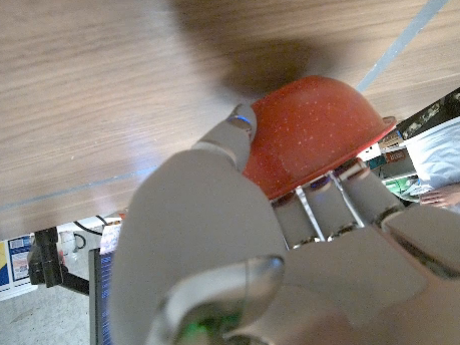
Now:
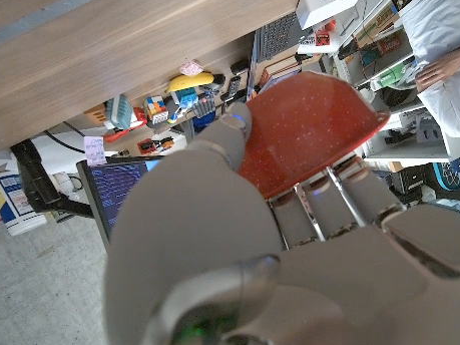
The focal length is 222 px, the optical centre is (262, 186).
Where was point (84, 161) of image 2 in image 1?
[98, 250]
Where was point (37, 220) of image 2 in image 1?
[29, 287]
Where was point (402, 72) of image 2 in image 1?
[407, 185]
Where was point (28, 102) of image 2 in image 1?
[68, 212]
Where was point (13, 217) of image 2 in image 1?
[6, 281]
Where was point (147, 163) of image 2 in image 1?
hidden
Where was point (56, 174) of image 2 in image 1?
[63, 232]
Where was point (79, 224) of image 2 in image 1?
hidden
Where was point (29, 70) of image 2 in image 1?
[81, 199]
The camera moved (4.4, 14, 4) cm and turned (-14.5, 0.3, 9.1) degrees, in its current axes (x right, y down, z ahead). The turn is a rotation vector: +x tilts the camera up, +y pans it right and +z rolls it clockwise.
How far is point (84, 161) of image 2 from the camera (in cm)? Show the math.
In image 1: (98, 250)
Lens distortion: small, but non-square pixels can throw off triangulation
Depth by eye ≈ 62.5 cm
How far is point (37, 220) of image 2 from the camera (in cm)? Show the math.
In image 1: (29, 287)
Lens distortion: small, but non-square pixels can throw off triangulation
Depth by eye ≈ 84.7 cm
